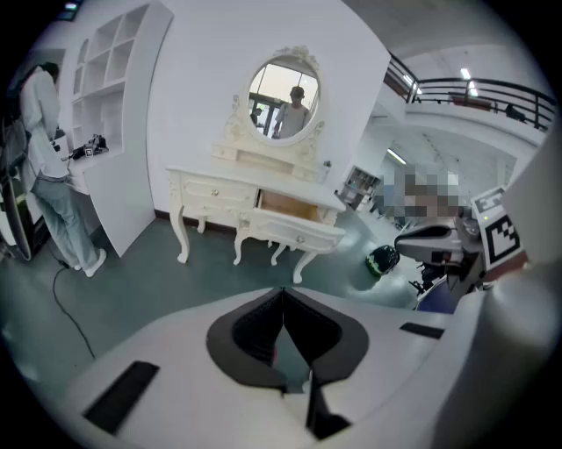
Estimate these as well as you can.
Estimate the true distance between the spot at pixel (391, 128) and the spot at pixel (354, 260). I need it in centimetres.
451.3 cm
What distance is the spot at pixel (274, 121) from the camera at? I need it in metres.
0.767 m or so.
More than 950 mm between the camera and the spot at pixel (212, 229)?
yes
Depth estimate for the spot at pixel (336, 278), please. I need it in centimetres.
It's roughly 127.5 cm from the lens.
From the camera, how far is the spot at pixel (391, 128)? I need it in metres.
I'd say 2.915 m.
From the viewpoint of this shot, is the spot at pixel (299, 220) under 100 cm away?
yes
